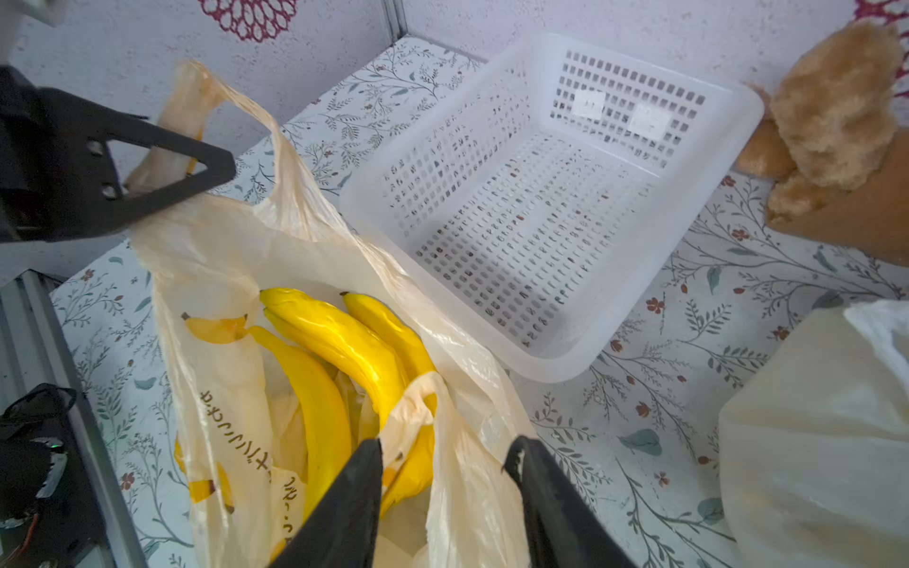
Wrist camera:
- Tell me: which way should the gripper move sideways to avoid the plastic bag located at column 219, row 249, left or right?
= right
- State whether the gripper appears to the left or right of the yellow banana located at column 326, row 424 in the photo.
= right
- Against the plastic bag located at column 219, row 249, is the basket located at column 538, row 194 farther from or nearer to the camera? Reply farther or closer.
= farther
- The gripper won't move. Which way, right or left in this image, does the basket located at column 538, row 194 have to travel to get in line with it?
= left
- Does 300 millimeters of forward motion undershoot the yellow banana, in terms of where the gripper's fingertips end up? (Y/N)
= N
